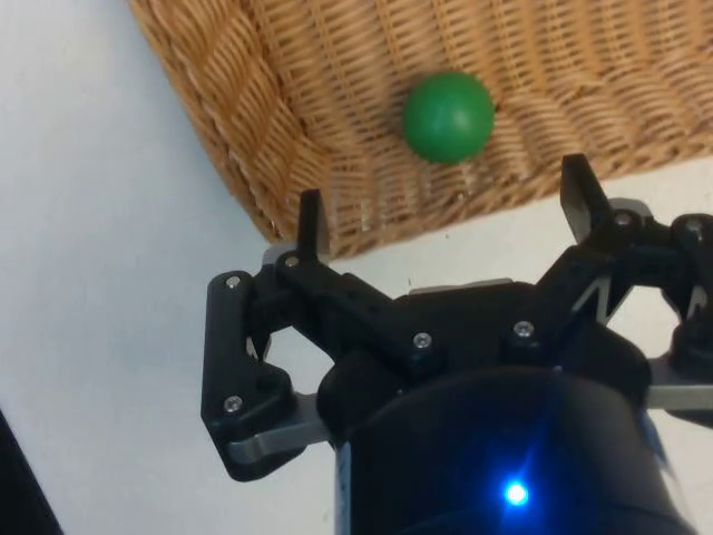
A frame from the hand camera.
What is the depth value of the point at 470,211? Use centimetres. 33.0 cm
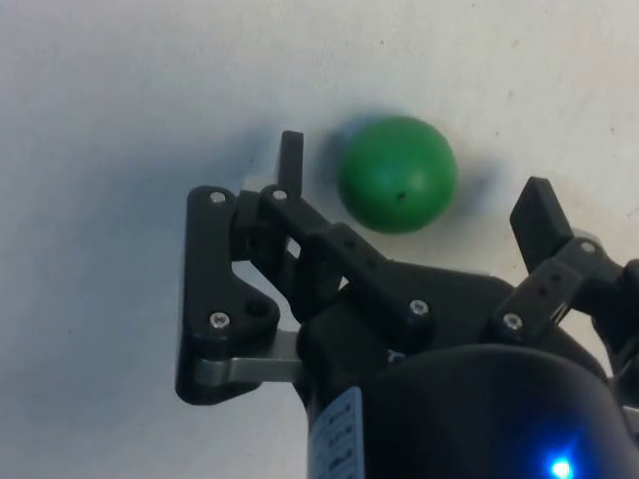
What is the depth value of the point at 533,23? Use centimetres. 23.4 cm
